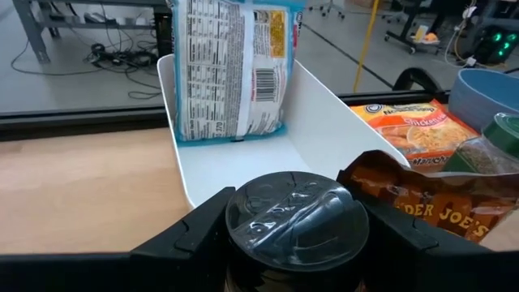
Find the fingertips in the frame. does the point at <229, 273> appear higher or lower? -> lower
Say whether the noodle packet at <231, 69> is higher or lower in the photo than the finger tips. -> higher
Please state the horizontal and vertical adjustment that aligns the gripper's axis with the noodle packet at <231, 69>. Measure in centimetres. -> left 3.6; up 4.2
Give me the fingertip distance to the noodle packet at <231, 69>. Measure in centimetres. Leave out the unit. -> 14.9
